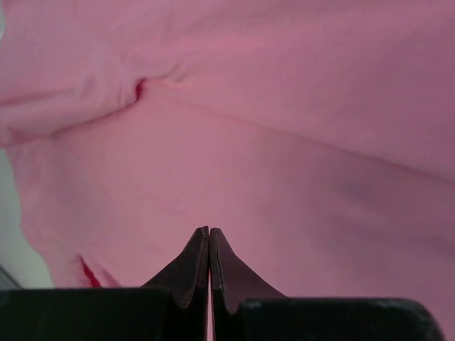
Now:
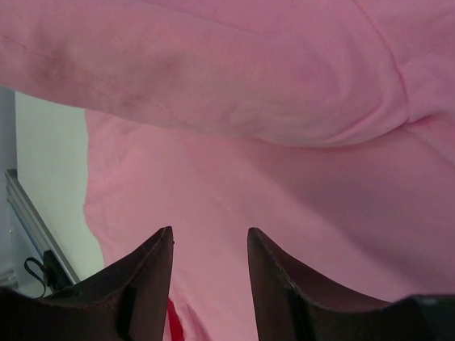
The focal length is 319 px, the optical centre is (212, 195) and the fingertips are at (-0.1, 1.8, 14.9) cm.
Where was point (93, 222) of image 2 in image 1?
[32, 238]
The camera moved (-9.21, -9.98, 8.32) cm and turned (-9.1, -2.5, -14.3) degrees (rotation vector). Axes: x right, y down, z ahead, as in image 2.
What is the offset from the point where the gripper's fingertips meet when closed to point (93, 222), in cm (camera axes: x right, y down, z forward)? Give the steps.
In image 1: (32, 238)
Lens distortion: small
Corrected for the turn = (32, 238) rotated by (9.1, 2.5, 14.3) degrees = (51, 144)
Shift in y = 144 - 222 = -78 px
Pixels from centre = 144 - 195 = -51 px
Depth = (focal length * move down - pixels from centre * move ahead) / shift = (319 * (-9.98) - (-51) * 8.32) / (-78) = (-3183.62 - (-424.32)) / (-78) = -2759.3 / (-78) = 35.4 cm
Right of the camera = (x - centre x) * depth / focal length = (93 - 212) * 35.4 / 319 = -13.2 cm
Down from the camera = (y - centre y) * depth / focal length = (222 - 195) * 35.4 / 319 = 3.0 cm
Offset = (right, down, depth) - fingertips = (-13.2, 3.0, 35.4) - (-0.1, 1.8, 14.9) = (-13.1, 1.2, 20.5) cm
Would closing now pinch that exact spot? no
